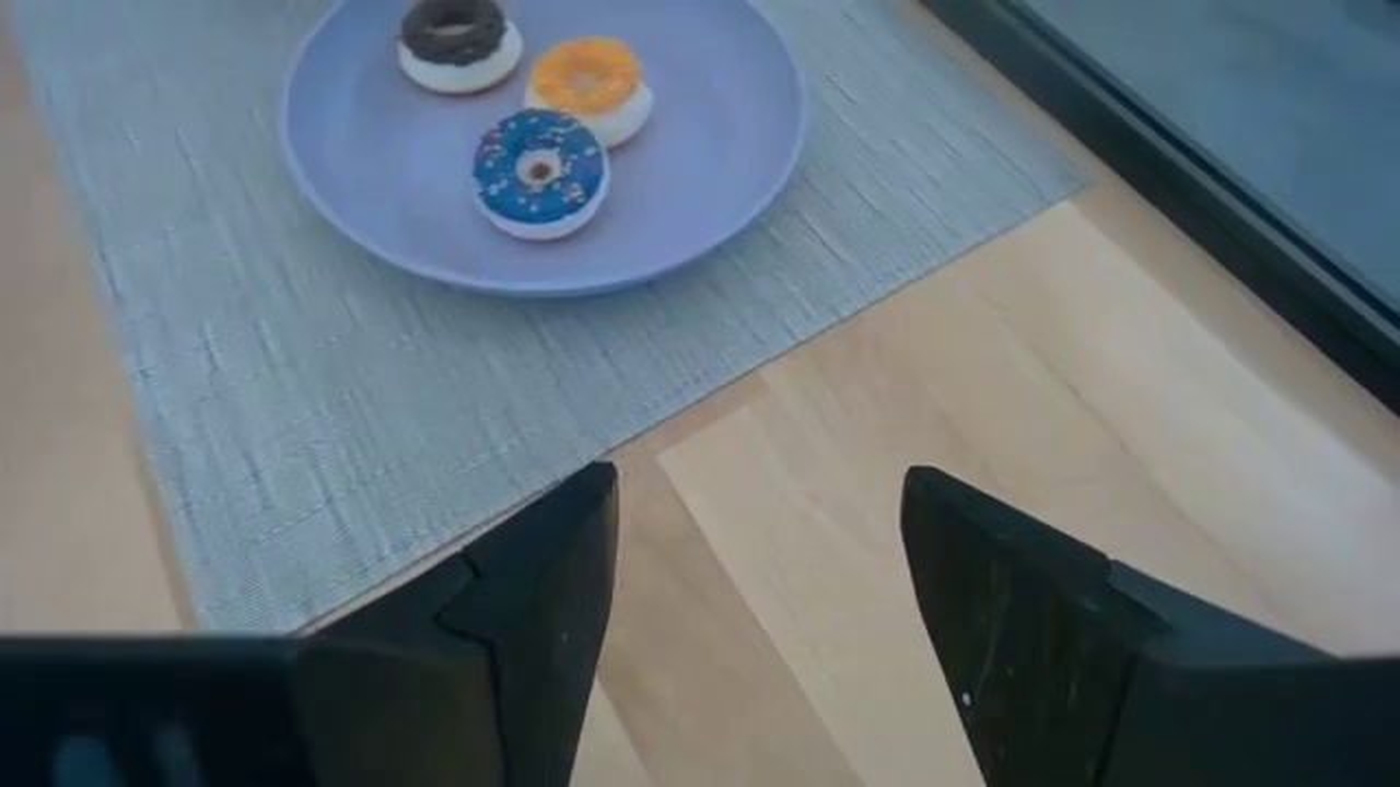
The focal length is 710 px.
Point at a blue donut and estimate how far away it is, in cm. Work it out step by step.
Location: (541, 156)
Edge pixels: (473, 167), (604, 167)
Span in the image = 604 - 473 = 131 px
Physical span ≈ 4.7 cm
Distance = focal length · physical span / span in the image = 710 · 4.7 / 131 = 25.5 cm
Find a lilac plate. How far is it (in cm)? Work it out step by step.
Location: (381, 138)
Edge pixels: (287, 148), (797, 148)
Span in the image = 797 - 287 = 510 px
Physical span ≈ 18.5 cm
Distance = focal length · physical span / span in the image = 710 · 18.5 / 510 = 25.8 cm
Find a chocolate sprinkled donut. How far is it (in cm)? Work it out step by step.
Location: (445, 31)
Edge pixels: (401, 32), (504, 32)
Span in the image = 504 - 401 = 103 px
Physical span ≈ 4.2 cm
Distance = focal length · physical span / span in the image = 710 · 4.2 / 103 = 29.0 cm
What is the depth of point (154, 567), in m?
0.204
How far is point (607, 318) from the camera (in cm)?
25.6
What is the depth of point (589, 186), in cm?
25.3
